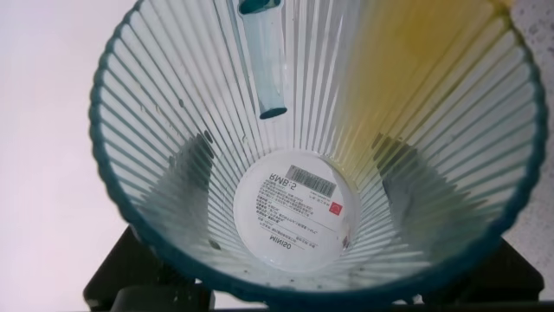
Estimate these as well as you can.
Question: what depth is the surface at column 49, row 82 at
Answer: The surface at column 49, row 82 sits about 27.1 cm away.

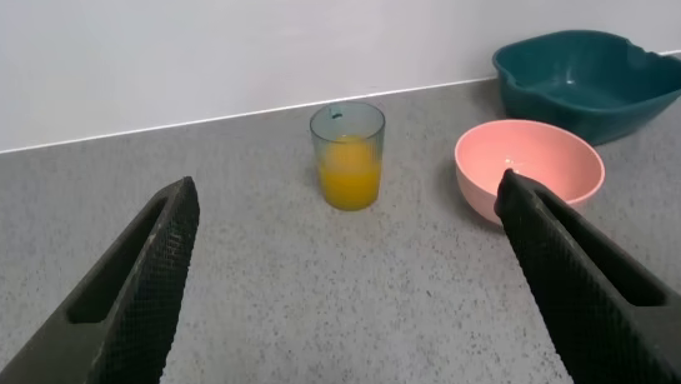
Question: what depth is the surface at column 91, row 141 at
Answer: The surface at column 91, row 141 sits about 66.4 cm away.

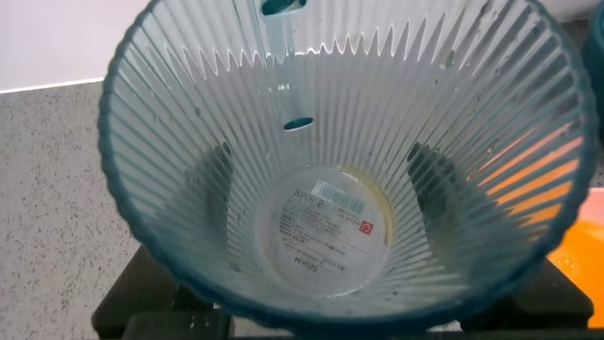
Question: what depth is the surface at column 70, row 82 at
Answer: The surface at column 70, row 82 sits about 41.4 cm away.

